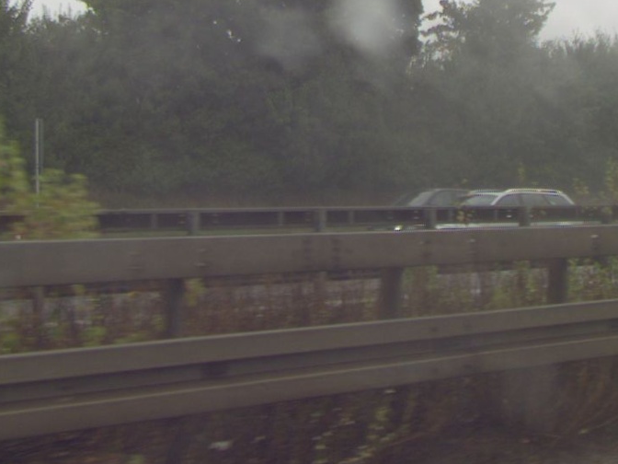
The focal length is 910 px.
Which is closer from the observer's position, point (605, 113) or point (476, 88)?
point (476, 88)

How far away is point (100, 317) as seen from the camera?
4.15m

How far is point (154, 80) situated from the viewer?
3053cm

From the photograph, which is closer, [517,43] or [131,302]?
[131,302]

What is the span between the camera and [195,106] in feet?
102

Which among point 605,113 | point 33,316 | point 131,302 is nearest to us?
point 33,316

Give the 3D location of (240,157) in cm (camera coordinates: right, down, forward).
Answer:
(-244, -252, 3189)

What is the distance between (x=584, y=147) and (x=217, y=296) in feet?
131

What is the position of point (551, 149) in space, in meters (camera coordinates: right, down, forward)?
(11.14, -3.70, 42.47)

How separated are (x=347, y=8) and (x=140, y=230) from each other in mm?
32950

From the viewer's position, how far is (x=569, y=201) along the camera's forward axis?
10720mm

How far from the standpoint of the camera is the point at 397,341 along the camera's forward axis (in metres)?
4.58

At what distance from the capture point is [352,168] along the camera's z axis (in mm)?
34622

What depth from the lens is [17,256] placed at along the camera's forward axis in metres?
3.70

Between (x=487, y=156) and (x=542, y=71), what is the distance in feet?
17.4

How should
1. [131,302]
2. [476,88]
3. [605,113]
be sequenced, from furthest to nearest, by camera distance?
1. [605,113]
2. [476,88]
3. [131,302]

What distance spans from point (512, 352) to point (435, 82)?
3516 centimetres

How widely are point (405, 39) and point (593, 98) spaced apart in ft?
39.4

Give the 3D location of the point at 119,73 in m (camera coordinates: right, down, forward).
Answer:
(-6.57, -5.26, 30.70)

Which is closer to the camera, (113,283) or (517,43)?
(113,283)

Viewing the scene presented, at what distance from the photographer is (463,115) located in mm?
38404

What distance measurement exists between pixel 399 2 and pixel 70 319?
1288 inches

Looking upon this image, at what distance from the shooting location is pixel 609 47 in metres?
45.0
